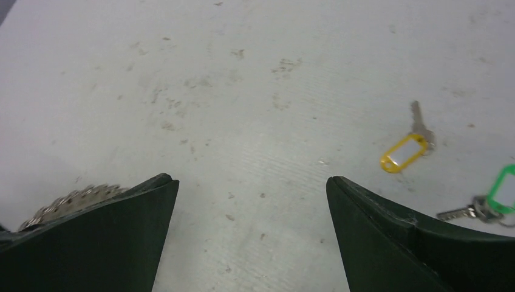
If the robot picked up the thin yellow-orange key at pixel (410, 148), it would carry it to the green key at pixel (501, 194) by moving it to the right in the frame.
Toward the green key at pixel (501, 194), the thin yellow-orange key at pixel (410, 148) must move in the image in this vertical direction: down.
